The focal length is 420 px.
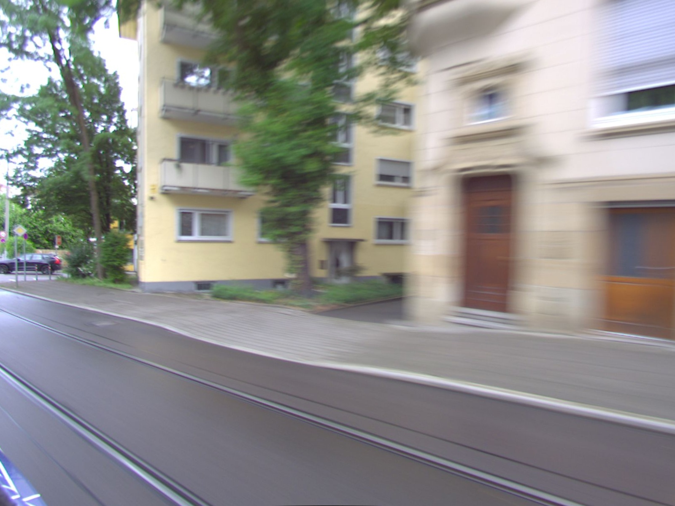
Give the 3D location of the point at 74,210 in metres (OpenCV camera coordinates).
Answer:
(-15.34, -2.41, 24.21)

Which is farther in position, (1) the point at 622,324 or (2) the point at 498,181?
(2) the point at 498,181

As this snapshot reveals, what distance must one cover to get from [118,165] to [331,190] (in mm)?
26345

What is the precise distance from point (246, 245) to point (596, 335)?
14.2 metres

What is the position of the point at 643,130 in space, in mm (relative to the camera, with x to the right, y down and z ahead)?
(4559, -1779, 6340)

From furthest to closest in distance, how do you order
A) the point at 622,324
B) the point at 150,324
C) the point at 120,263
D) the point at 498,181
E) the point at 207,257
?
the point at 120,263, the point at 207,257, the point at 150,324, the point at 498,181, the point at 622,324

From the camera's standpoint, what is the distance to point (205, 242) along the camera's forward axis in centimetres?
1767

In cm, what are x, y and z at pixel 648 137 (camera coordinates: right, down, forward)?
(457, -166, 627)

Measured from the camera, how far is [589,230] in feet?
22.0

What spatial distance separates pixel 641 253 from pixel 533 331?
1999 mm

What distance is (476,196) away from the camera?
8.35 meters

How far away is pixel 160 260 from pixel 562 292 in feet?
48.0

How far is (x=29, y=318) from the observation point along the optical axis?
11.3 metres

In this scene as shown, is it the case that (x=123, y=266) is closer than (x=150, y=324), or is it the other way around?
(x=150, y=324)

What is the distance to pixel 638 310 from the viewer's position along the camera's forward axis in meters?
6.64

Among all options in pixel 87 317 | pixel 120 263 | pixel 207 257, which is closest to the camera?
pixel 87 317

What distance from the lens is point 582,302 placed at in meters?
6.77

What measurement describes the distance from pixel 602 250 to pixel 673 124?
1.99 meters

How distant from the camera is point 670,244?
6.34m

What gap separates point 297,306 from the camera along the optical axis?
11.7 m

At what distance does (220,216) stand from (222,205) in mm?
438

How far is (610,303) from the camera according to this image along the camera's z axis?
6898 mm

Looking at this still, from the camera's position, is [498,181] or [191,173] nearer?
[498,181]
